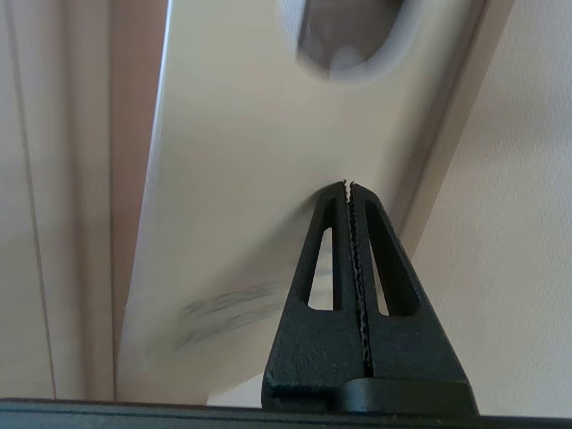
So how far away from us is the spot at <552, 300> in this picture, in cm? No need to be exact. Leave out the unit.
13
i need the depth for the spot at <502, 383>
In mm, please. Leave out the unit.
146
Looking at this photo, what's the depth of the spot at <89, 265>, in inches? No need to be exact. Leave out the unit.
22
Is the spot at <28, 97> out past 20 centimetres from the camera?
yes
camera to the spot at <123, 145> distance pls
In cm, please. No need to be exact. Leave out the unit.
50
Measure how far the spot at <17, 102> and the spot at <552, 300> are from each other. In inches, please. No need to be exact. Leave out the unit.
18
